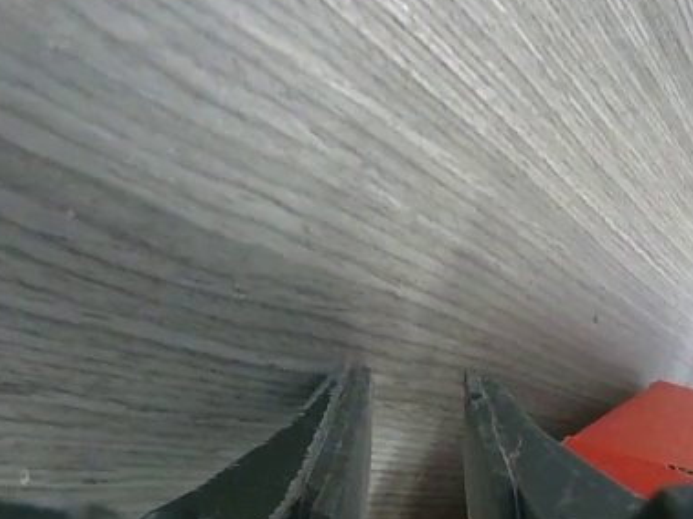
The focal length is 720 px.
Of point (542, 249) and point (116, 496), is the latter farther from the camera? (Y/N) N
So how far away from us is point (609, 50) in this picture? about 189 mm
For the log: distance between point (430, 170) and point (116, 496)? about 86 mm
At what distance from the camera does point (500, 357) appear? about 195 mm
